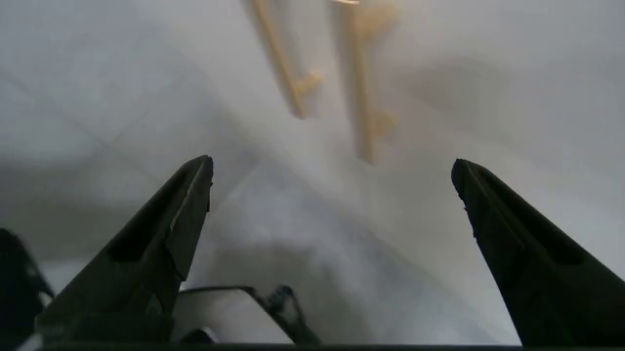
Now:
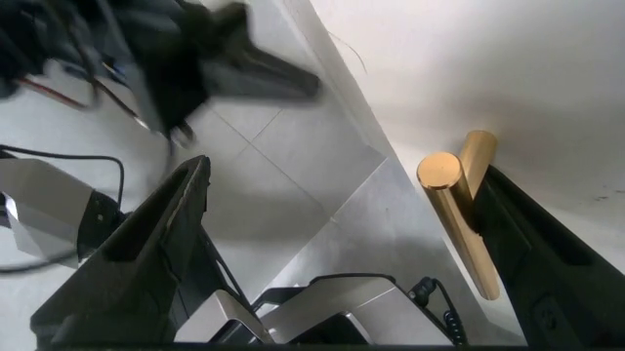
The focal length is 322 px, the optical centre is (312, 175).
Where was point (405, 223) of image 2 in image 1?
[279, 223]
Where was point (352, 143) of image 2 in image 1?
[222, 150]
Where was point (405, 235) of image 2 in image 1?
[279, 234]
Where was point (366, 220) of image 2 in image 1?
[243, 222]
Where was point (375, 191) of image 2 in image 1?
[251, 194]
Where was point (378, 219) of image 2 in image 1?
[254, 220]
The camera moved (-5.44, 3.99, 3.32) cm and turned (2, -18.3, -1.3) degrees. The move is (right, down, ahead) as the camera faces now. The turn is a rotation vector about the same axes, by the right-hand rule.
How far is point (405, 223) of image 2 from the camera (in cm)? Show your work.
Same point in image 1: (279, 223)
Lens distortion: small
Without the rotation = (279, 223) rotated by (-2, 18.3, 1.3) degrees = (382, 236)
Parallax in x = 382 − 405 = -23 px
Pixels from centre = 382 − 312 = 70 px
Depth = (focal length × move right − pixels from centre × move ahead) ÷ parallax = (322 × (-5.44) − 70 × 3.32) ÷ (-23) = (-1751.68 − 232.4) ÷ (-23) = -1984.08 ÷ (-23) = 86.3 cm
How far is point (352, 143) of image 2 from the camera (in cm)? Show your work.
Same point in image 1: (222, 150)
Lens distortion: small
Without the rotation = (222, 150) rotated by (-2, 18.3, 1.3) degrees = (328, 161)
Parallax in x = 328 − 352 = -24 px
Pixels from centre = 328 − 312 = 16 px
Depth = (focal length × move right − pixels from centre × move ahead) ÷ parallax = (322 × (-5.44) − 16 × 3.32) ÷ (-24) = (-1751.68 − 53.12) ÷ (-24) = -1804.8 ÷ (-24) = 75.2 cm
